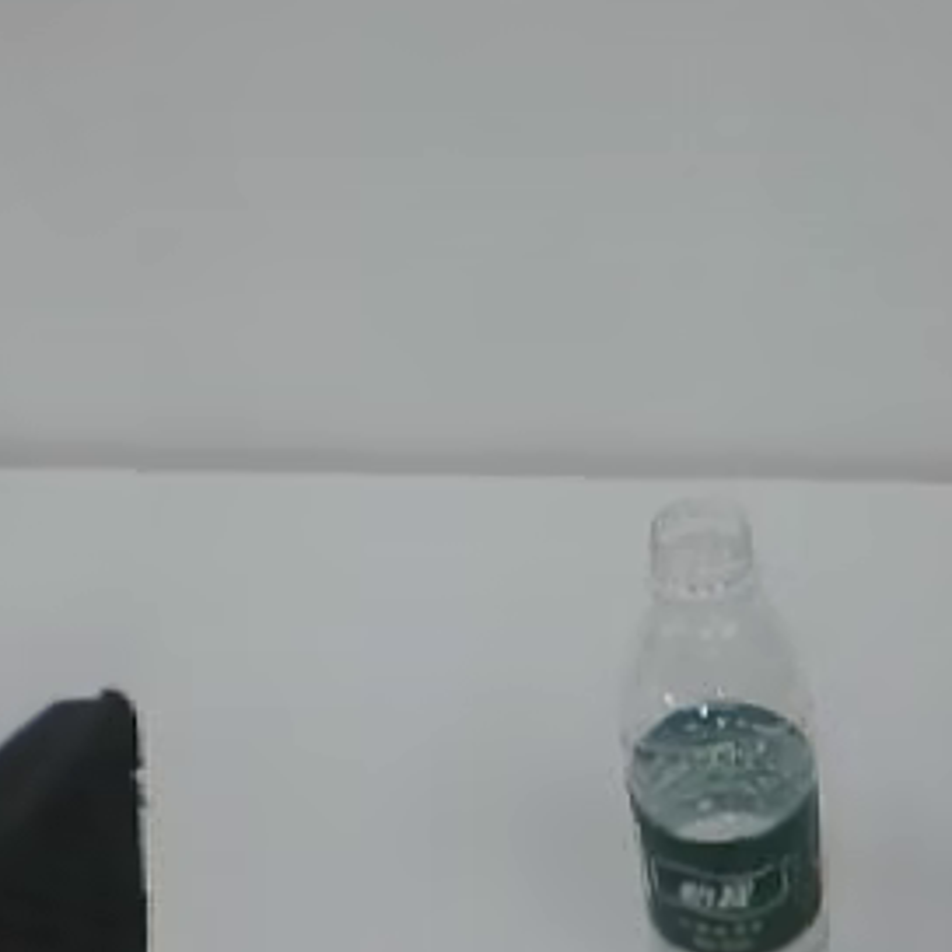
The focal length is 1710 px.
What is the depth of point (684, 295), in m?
0.75
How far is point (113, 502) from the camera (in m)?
0.82
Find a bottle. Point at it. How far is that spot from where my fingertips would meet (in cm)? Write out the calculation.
Where the fingertips would meet: at (576, 757), depth ≈ 12.1 cm
Bottle: at (719, 764), depth ≈ 50.4 cm
Ahead = object depth − fingertip depth = 50.4 − 12.1 = 38.3 cm
Right of the fingertips ≈ 3.8 cm
Down from the fingertips ≈ 8.2 cm
Total distance = √(ahead² + right² + down²) = √(38.3² + 3.8² + 8.2²) = 39.4 cm
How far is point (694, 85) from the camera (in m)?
0.69
